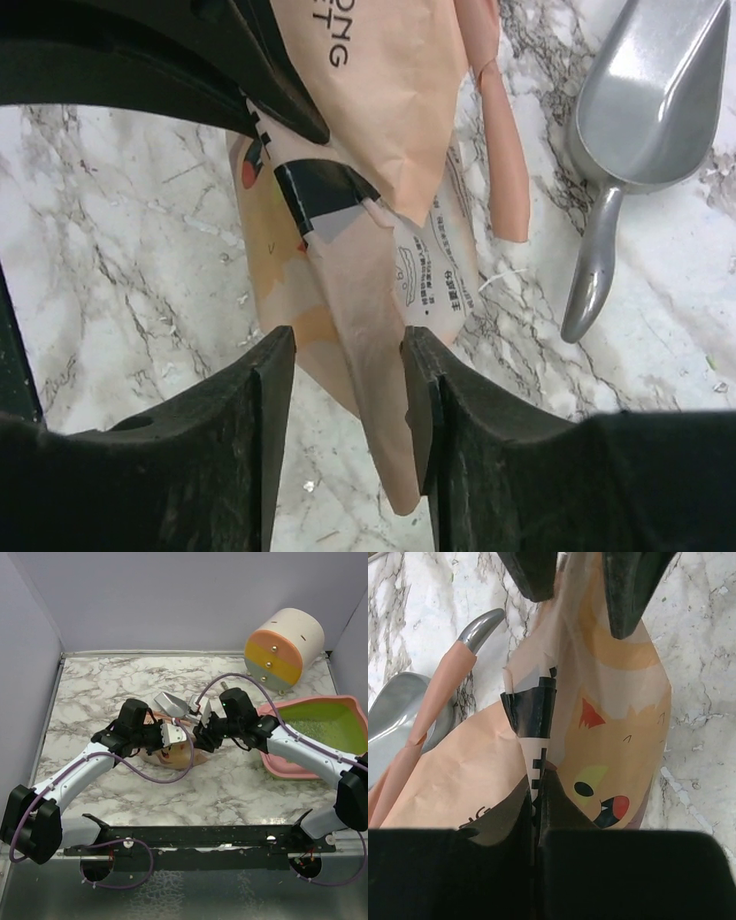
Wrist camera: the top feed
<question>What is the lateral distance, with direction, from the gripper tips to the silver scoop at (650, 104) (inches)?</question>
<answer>Right by 7.7 inches.</answer>
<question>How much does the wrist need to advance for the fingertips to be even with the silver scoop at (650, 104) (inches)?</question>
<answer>~7.6 inches.</answer>
